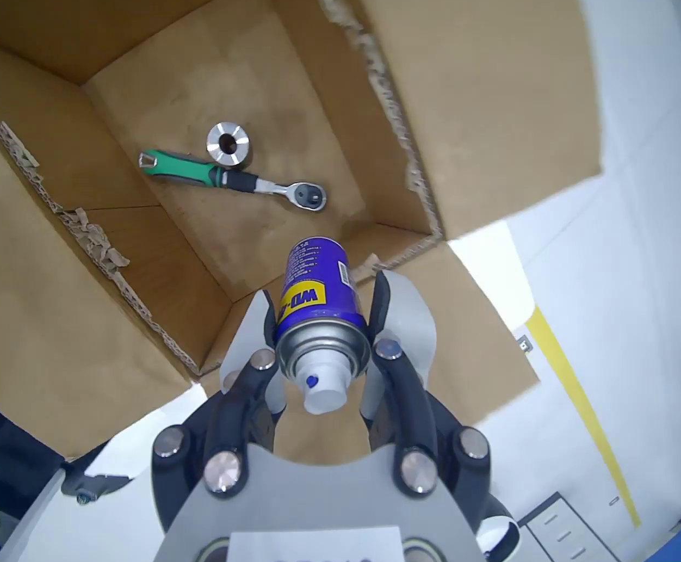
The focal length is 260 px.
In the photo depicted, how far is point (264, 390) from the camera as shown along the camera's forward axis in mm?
82

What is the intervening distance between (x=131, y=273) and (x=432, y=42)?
0.883ft

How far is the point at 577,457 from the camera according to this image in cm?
180.8

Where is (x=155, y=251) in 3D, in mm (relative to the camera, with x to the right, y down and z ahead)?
(-178, -26, 243)

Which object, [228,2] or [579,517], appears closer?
[228,2]

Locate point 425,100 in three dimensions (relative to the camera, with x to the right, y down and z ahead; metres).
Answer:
(0.056, -0.119, 0.172)

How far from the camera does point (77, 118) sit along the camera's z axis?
21.9cm

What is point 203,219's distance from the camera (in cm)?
31.0

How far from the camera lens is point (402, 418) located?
6.9 cm

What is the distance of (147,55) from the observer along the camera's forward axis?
0.25m

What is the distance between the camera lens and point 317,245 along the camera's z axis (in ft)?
0.48

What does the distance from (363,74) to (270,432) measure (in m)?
0.22

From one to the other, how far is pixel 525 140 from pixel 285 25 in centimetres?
26.8

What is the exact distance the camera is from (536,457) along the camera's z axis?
65.90 inches

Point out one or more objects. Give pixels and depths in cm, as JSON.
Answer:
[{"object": "green-handled ratchet wrench", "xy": [237, 180], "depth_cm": 29.0}, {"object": "short metal socket", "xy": [228, 142], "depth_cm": 26.0}]

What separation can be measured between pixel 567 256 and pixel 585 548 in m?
2.05

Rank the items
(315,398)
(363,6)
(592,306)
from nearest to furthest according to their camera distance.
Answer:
1. (315,398)
2. (363,6)
3. (592,306)
